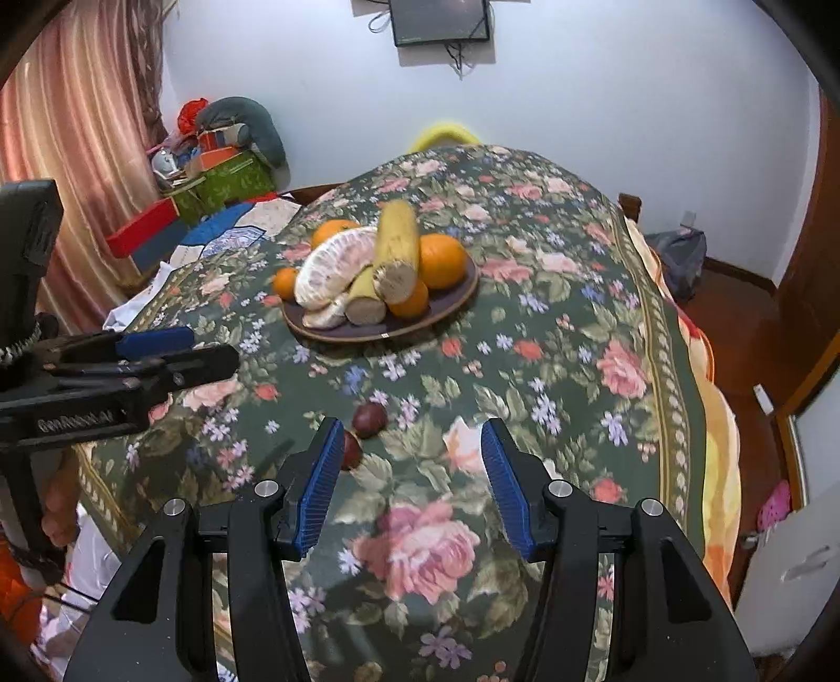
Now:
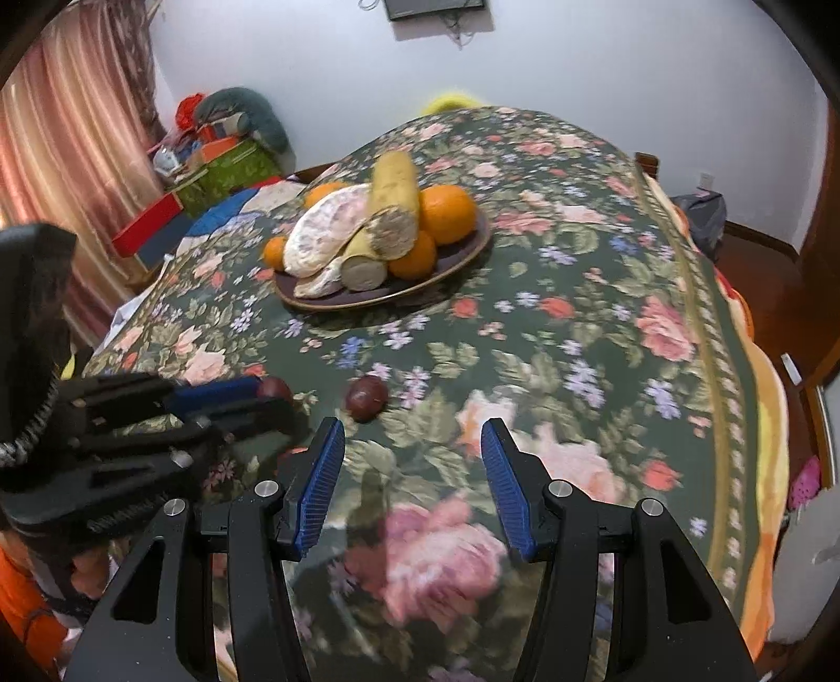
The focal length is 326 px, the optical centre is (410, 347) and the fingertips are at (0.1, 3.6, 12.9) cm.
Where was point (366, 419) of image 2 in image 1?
[368, 436]
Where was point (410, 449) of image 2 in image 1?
[405, 462]
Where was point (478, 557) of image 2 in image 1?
[458, 546]
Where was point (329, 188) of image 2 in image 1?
[336, 226]
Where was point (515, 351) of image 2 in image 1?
[491, 386]
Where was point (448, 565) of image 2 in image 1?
[435, 552]
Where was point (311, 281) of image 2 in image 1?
[318, 314]
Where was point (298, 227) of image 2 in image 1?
[309, 263]
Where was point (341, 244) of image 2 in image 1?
[347, 282]
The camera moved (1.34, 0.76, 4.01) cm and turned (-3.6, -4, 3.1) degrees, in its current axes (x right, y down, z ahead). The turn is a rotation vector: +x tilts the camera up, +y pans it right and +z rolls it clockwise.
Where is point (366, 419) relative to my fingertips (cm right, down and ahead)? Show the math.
Same point in image 1: (368, 436)
Lens distortion: small
Corrected for the turn = (368, 436) rotated by (3.6, 4, -3.1) degrees = (396, 415)
Shift in x = 396 - 366 = 30 px
Pixels from centre = 396 - 410 = -14 px
Depth = (focal length × move right - pixels from centre × move ahead) / shift = (326 × 1.34 - (-14) × 4.01) / 30 = (436.84 - (-56.14)) / 30 = 492.98 / 30 = 16.4 cm
Right of the camera = (x - centre x) × depth / focal length = (366 - 410) × 16.4 / 326 = -2.2 cm
Down from the camera = (y - centre y) × depth / focal length = (419 - 347) × 16.4 / 326 = 3.6 cm
Offset = (right, down, depth) - fingertips = (-2.2, 3.6, 16.4) - (0.1, 3.6, 12.9) = (-2.3, 0.0, 3.5) cm
If I closed now, would that point be between the fingertips? no
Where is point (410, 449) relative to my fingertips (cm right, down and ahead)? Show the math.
Same point in image 1: (405, 462)
Lens distortion: small
Corrected for the turn = (405, 462) rotated by (3.6, 4, -3.1) degrees = (433, 439)
Shift in x = 433 - 410 = 23 px
Pixels from centre = 433 - 410 = 23 px
Depth = (focal length × move right - pixels from centre × move ahead) / shift = (326 × 1.34 - 23 × 4.01) / 23 = (436.84 - 92.23) / 23 = 344.61 / 23 = 15.0 cm
Right of the camera ≈ 0.0 cm
Down from the camera ≈ 4.9 cm
Offset = (right, down, depth) - fingertips = (0.0, 4.9, 15.0) - (0.1, 3.6, 12.9) = (-0.1, 1.3, 2.1) cm
If I closed now, would that point be between the fingertips? no
